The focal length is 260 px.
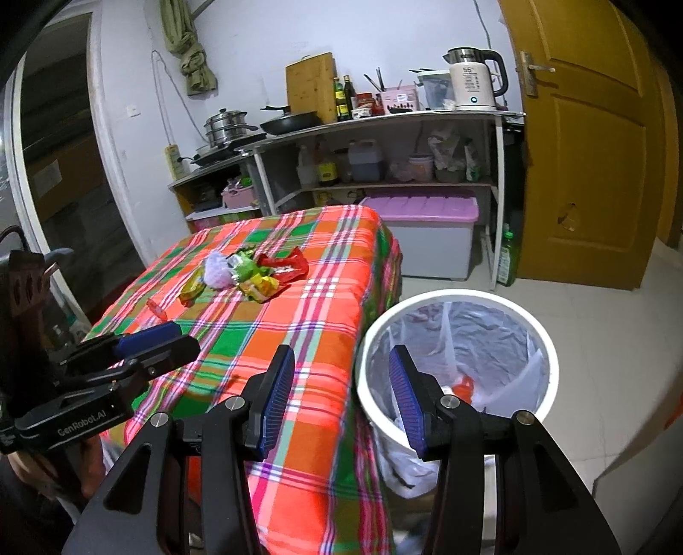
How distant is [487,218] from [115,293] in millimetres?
2974

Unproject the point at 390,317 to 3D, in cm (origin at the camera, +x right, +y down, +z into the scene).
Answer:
(6.7, 4.0, 34.3)

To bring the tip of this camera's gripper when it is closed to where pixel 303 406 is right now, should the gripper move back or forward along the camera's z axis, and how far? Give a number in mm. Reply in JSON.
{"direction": "forward", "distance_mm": 79}

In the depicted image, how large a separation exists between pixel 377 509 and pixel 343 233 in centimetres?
43.2

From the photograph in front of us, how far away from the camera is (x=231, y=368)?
0.844 ft

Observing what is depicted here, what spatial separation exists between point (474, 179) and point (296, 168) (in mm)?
927

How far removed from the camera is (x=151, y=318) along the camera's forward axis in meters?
0.374

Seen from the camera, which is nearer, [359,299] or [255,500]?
[255,500]

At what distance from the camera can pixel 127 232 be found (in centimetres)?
125.7

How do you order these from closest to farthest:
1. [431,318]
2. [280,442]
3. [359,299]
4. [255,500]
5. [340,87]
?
1. [255,500]
2. [280,442]
3. [359,299]
4. [431,318]
5. [340,87]

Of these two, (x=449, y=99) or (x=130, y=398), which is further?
(x=449, y=99)

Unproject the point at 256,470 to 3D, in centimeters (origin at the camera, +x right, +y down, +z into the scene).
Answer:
(-6.6, 14.5, 16.3)

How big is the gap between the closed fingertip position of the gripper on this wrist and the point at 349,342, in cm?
14.5

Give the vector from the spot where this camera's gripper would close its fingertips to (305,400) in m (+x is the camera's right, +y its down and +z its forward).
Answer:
(-0.031, 0.062, 0.083)

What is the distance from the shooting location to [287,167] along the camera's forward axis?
4.218ft

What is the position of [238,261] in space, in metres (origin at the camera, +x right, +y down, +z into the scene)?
(-0.146, -0.037, 0.358)

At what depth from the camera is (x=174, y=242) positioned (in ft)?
4.688

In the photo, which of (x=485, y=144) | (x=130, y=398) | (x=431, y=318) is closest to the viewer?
(x=130, y=398)

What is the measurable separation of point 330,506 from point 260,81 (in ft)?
6.080

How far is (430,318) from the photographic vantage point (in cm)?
37.2

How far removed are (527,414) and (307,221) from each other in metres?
0.549

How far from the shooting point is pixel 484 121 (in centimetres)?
90.4

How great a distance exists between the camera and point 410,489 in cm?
23.3

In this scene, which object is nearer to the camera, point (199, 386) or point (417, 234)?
point (199, 386)

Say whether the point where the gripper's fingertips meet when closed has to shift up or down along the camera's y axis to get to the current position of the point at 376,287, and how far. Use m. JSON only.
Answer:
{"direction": "up", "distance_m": 0.036}

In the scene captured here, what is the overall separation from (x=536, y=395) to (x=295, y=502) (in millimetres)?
268

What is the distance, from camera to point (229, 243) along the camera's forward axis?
560 millimetres
